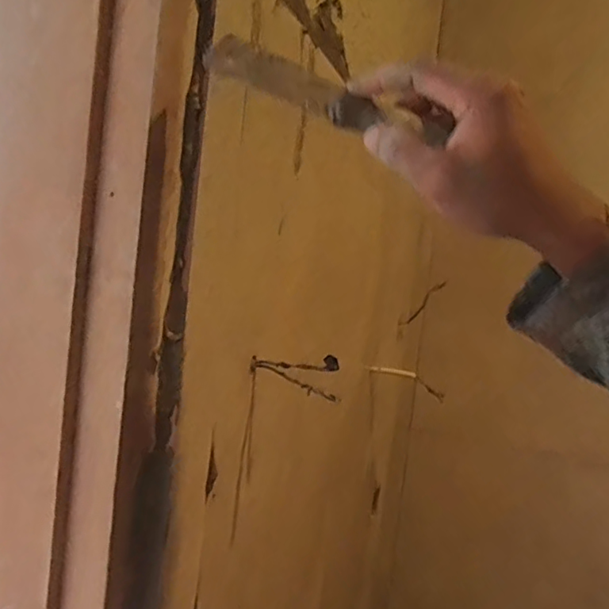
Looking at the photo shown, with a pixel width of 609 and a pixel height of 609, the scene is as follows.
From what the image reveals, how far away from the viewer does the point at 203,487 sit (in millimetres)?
449

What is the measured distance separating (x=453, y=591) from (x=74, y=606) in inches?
55.33

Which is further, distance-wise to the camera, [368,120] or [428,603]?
[428,603]

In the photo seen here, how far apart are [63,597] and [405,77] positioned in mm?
408

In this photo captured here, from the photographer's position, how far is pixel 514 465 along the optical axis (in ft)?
4.475

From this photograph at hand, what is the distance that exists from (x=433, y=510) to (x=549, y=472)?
362mm

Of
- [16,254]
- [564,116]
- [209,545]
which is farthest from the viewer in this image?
[564,116]

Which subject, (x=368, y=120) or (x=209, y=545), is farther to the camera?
(x=209, y=545)

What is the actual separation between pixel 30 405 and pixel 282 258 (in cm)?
28.0

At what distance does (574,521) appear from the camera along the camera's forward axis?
1.304 m

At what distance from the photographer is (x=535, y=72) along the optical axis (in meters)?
1.746

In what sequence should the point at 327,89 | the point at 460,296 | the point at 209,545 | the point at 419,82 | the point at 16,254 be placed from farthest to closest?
the point at 460,296, the point at 209,545, the point at 16,254, the point at 327,89, the point at 419,82

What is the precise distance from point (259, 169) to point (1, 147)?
20.1cm

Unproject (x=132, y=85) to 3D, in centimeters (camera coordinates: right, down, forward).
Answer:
(-11.2, -14.3, 35.7)

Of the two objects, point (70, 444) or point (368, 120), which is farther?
point (70, 444)

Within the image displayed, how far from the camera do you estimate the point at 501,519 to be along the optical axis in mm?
1425

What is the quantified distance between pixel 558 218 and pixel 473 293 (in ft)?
3.185

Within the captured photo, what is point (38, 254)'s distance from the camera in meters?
0.372

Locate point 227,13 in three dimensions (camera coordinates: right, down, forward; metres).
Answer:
(-0.056, -0.211, 0.398)

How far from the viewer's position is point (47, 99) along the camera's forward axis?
0.366 metres

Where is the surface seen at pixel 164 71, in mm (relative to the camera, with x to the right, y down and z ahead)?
(-92, -153, 361)

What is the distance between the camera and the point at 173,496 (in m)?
0.419

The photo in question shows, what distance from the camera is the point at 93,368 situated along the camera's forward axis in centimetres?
36.9
